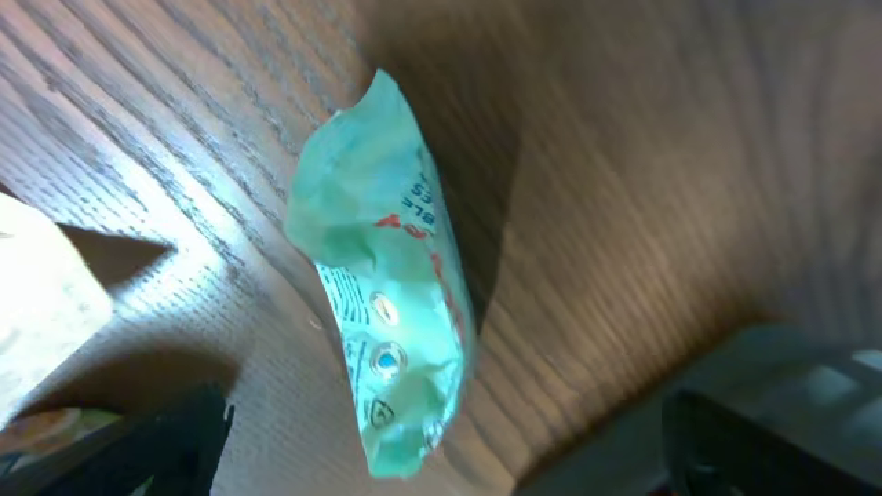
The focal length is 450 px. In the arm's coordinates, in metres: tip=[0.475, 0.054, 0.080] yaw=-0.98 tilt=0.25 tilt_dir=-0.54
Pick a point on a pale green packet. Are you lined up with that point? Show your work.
Pale green packet: pixel (386, 317)
Going straight down, the gripper lands at: (409, 315)
Offset right in the picture ~ -0.006 m
Offset up in the picture ~ -0.007 m
Picture right, in the arm's axes = (cos(yaw), sin(yaw)) = (cos(-0.98), sin(-0.98)) = (0.557, -0.830)
Picture up, in the arm's axes = (-sin(yaw), cos(yaw)) = (0.830, 0.557)
Move = offset right * picture right + offset up * picture up = -0.006 * (0.557, -0.830) + (-0.007) * (0.830, 0.557) = (-0.009, 0.001) m
Target = tip + move = (0.475, 0.054) + (-0.009, 0.001) = (0.466, 0.055) m
Length of the move = sqrt((-0.009)**2 + 0.001**2) = 0.009 m
Lined up (within 0.02 m)? 0.009 < 0.02, so yes
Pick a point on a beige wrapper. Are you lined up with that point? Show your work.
Beige wrapper: pixel (43, 317)
Going straight down, the gripper lands at: (409, 315)
Offset right in the picture ~ -0.113 m
Offset up in the picture ~ -0.005 m
Picture right, in the arm's axes = (cos(yaw), sin(yaw)) = (cos(-0.98), sin(-0.98)) = (0.557, -0.830)
Picture up, in the arm's axes = (-sin(yaw), cos(yaw)) = (0.830, 0.557)
Move = offset right * picture right + offset up * picture up = -0.113 * (0.557, -0.830) + (-0.005) * (0.830, 0.557) = (-0.067, 0.091) m
Target = tip + move = (0.475, 0.054) + (-0.067, 0.091) = (0.408, 0.145) m
Length of the move = sqrt((-0.067)**2 + 0.091**2) = 0.113 m
Lined up (within 0.02 m)? 0.113 >= 0.02, so no
